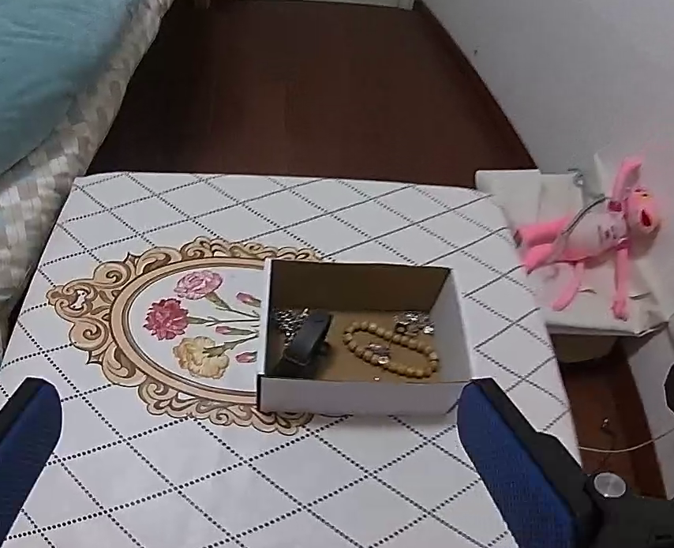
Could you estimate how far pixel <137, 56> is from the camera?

~85.6 centimeters

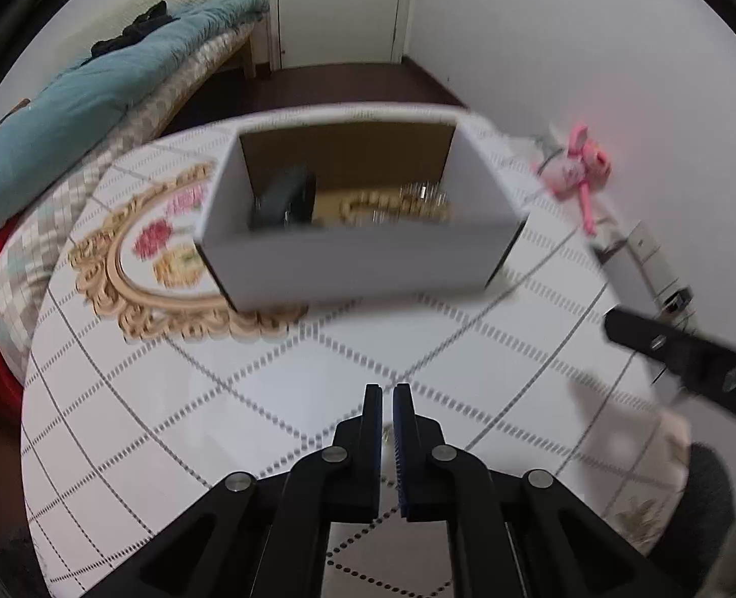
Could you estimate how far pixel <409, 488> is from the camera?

~6.9 centimeters

